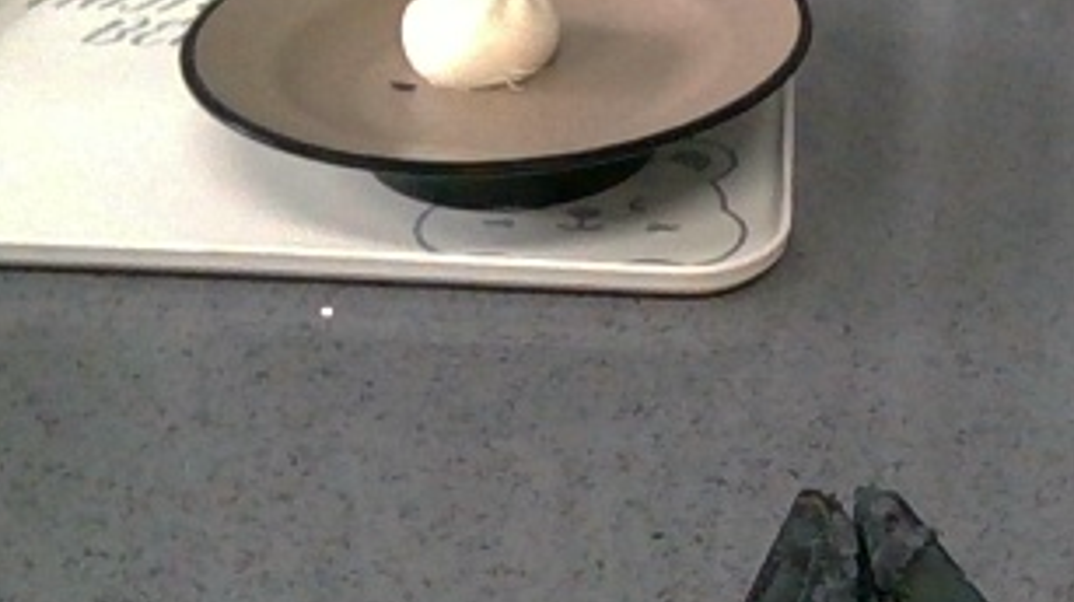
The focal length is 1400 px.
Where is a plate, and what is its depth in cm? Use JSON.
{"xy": [680, 29], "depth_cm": 54.2}
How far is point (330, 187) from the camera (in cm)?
49.1
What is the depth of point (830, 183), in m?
0.50
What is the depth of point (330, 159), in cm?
41.1
